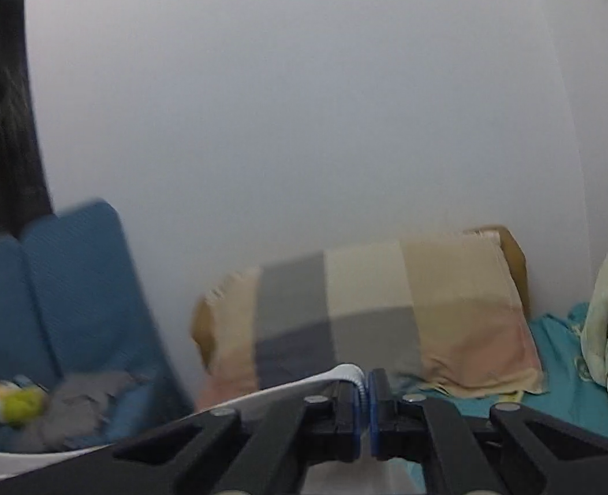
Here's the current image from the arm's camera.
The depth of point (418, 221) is 1.07 meters.
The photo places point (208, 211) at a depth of 1.14 meters.
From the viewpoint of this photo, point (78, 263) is 1.16 meters away.
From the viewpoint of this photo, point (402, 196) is 1.07 meters away.
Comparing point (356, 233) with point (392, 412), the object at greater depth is point (356, 233).
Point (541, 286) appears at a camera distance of 1.06 meters.
